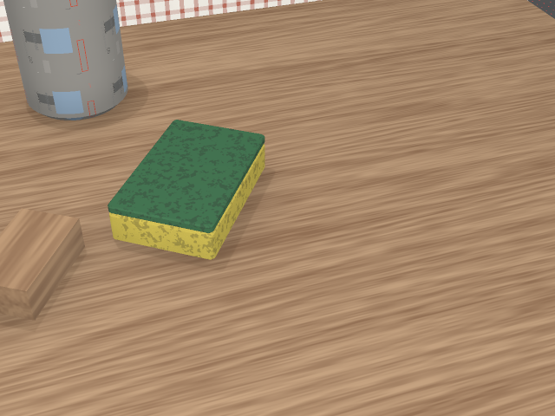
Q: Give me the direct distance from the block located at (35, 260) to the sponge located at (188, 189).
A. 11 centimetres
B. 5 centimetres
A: A.
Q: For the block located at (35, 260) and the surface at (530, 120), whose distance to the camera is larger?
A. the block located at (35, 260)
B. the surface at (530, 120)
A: B.
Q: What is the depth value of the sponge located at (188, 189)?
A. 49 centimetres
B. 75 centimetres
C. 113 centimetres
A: A.
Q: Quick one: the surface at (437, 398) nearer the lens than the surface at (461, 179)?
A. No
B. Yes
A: B.
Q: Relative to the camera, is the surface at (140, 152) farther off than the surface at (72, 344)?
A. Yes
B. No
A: A.
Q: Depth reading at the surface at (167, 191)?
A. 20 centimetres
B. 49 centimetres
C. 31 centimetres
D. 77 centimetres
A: B.
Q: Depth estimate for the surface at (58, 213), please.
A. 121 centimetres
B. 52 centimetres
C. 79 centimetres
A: B.
